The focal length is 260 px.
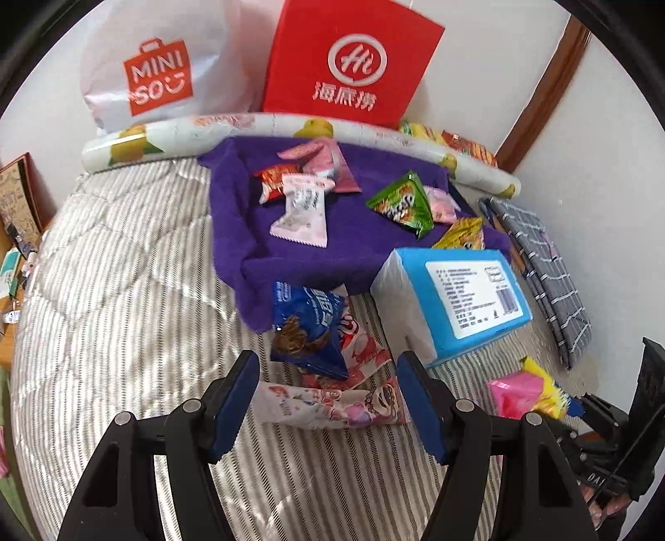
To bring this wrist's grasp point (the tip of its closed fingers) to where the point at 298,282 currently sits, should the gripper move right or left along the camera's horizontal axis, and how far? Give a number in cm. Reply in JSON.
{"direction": "left", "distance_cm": 2.1}

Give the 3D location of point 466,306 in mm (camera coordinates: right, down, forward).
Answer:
(107, 13, 176)

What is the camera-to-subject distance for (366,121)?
1.120ft

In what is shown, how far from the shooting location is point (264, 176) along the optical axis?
0.247m

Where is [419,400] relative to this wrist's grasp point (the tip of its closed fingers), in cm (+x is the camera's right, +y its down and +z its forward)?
(3.4, 0.7, -4.6)

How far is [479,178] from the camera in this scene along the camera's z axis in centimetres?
42.5

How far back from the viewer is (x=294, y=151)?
9.84 inches

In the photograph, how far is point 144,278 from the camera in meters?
0.178

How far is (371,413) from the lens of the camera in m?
0.144

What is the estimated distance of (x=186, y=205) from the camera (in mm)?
231

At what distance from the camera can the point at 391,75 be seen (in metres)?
0.271

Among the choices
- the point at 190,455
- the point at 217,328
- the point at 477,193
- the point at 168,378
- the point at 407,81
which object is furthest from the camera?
the point at 477,193

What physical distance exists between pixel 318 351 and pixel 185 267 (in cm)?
13.5

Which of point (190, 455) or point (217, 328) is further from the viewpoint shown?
point (217, 328)

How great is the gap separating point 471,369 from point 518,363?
9.3 centimetres

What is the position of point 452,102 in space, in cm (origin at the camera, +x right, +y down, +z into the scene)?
(29.6, -44.2, 43.1)

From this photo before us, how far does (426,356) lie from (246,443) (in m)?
0.135

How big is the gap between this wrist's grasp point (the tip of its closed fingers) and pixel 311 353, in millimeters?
27

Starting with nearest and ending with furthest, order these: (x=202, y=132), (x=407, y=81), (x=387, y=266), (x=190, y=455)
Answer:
(x=190, y=455)
(x=387, y=266)
(x=202, y=132)
(x=407, y=81)

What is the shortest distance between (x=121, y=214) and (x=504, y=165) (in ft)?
2.983

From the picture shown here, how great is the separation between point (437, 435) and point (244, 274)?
0.144 metres

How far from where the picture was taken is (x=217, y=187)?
0.194 meters

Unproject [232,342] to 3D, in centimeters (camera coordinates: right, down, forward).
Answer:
(-7.0, 3.9, 17.6)

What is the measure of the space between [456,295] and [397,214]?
13.0 centimetres

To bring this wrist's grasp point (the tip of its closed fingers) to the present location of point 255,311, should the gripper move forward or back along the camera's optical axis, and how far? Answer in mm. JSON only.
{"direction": "forward", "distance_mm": 46}

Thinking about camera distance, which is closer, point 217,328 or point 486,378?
point 217,328

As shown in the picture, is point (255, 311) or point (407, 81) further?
point (407, 81)
